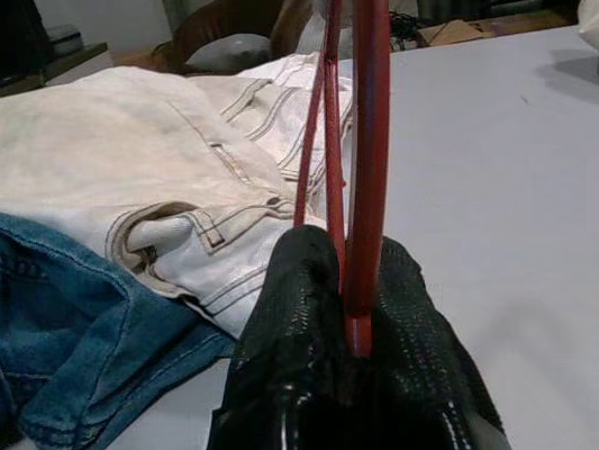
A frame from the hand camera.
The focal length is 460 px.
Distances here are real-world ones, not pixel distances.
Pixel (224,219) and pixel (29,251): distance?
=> Roughly 9.3 centimetres.
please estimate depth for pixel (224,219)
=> 21.4 centimetres.
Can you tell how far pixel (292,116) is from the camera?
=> It's about 41.7 centimetres away.
